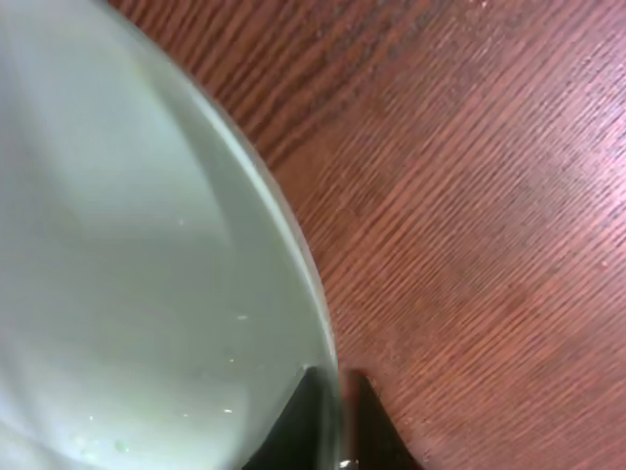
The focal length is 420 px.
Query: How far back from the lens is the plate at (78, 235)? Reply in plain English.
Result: That's 5.5in.
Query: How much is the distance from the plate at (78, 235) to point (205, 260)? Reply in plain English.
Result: ~1.7in
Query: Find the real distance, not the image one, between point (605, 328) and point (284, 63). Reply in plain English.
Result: 5.0in or so.
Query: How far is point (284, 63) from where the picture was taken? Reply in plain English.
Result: About 4.4in.
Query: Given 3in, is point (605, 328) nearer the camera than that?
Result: no
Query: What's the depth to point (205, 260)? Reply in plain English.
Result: 5.3in, roughly.
